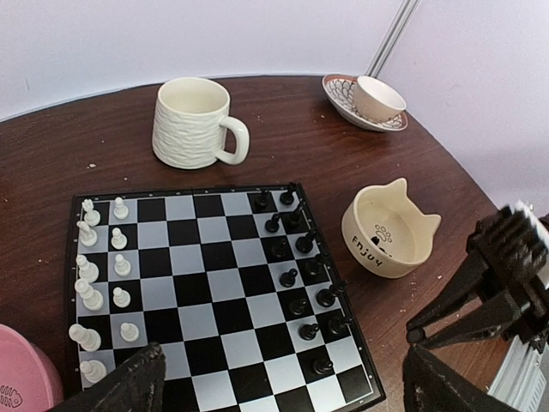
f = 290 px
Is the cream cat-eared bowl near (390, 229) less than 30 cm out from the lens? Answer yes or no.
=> no
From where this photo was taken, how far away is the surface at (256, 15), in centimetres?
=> The surface at (256, 15) sits about 48 cm away.
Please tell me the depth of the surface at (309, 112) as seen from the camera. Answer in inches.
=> Estimated at 21 in.
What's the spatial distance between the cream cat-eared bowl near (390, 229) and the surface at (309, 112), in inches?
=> Approximately 11 in.
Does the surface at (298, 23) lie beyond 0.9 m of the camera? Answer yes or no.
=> no
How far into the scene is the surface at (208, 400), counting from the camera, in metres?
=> That's 0.20 m.
